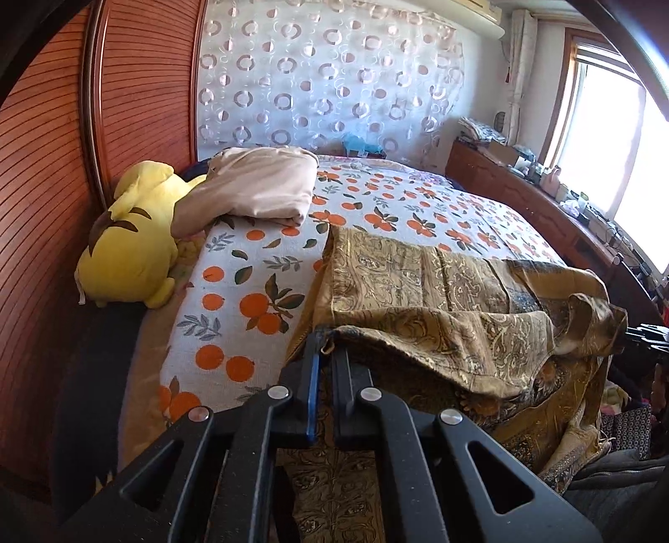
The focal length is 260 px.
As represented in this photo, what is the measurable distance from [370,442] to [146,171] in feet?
2.023

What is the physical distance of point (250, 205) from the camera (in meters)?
0.269

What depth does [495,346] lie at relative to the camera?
14.3cm

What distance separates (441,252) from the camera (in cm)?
25.8

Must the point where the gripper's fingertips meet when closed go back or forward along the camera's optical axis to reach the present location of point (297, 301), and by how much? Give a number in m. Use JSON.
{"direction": "forward", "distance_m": 0.086}

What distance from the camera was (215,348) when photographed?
0.555ft

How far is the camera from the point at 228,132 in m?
1.735

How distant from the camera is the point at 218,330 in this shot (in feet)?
0.593

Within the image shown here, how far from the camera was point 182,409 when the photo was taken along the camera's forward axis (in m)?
0.130

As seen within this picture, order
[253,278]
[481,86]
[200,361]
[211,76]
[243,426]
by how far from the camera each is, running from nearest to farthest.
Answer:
[243,426]
[200,361]
[253,278]
[211,76]
[481,86]

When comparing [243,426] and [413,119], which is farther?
[413,119]

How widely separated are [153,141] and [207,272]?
80.5 cm

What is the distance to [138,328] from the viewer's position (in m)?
0.409

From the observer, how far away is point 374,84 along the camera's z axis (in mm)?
1597

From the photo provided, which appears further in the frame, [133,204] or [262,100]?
[262,100]

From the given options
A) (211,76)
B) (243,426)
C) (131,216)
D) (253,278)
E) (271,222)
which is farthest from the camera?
(211,76)

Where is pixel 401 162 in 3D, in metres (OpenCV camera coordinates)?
(0.650, -1.050, 2.051)

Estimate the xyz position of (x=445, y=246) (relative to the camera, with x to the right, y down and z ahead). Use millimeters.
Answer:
(157, -46, 319)

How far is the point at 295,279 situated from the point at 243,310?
0.058 m

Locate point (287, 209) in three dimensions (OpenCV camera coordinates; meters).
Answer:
(-0.045, -0.079, 0.279)

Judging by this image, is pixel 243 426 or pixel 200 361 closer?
pixel 243 426

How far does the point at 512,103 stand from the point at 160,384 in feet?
8.576

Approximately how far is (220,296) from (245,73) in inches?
81.71

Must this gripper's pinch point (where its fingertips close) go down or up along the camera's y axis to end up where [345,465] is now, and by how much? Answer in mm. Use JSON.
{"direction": "down", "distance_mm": 82}

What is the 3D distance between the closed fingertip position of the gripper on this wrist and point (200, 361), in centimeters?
9.6

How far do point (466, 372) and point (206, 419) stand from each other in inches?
5.25

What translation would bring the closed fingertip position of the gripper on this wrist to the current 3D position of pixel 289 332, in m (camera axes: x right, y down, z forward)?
(-0.029, 0.004, 0.062)
